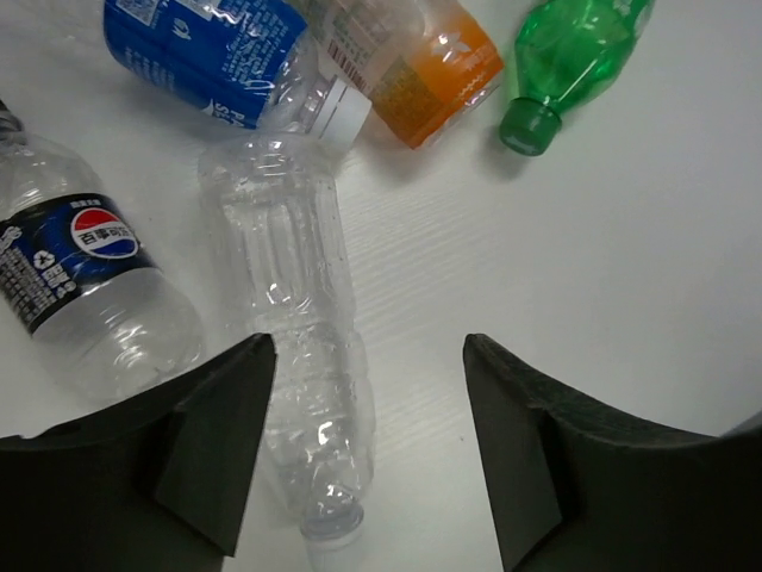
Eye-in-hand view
- Suppose the orange bottle located at (x=423, y=72) was accidentally set down in the blue-labelled bottle located at (x=204, y=49)'s spot. To return it, should it go right or left in this view?
= right
- With x increasing toward the image's left edge, which of the dark-labelled bottle located at (x=83, y=274) or the orange bottle located at (x=423, y=72) has the smaller x?
= the orange bottle
- If one arm comes in from the left edge of the photo and another from the right, which arm is nearer to the green bottle located at (x=572, y=54), right or left?
= right
- Should someone behind the camera, looking the same way, grab the dark-labelled bottle located at (x=83, y=274) with their left or right hand to avoid reaching across their body?
= left
- Counting the blue-labelled bottle located at (x=204, y=49) and the green bottle located at (x=572, y=54), how many lie further right in the image than the green bottle located at (x=572, y=54): one or none?
= none
